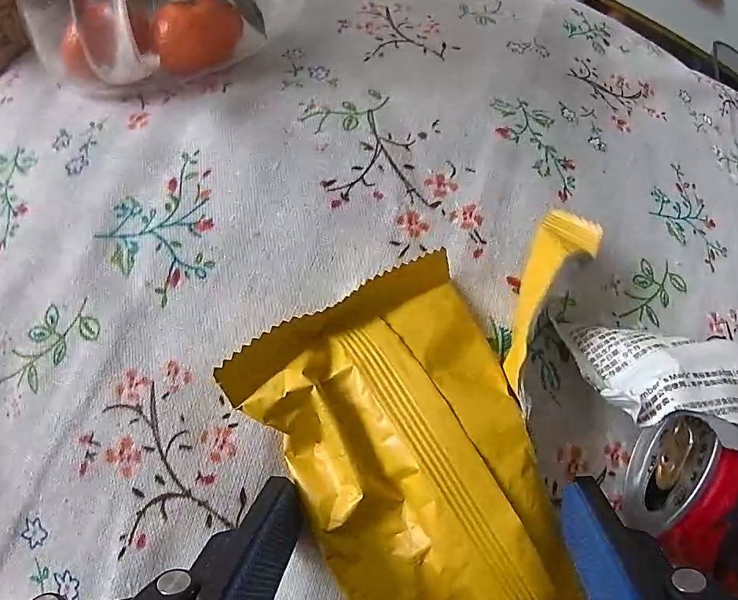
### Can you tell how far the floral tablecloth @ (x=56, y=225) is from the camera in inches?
5

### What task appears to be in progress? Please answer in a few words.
Picking up wrappers from a table.

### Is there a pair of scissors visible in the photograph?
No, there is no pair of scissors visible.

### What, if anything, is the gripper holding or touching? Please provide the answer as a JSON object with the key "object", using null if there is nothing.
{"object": "yellow wrapper"}

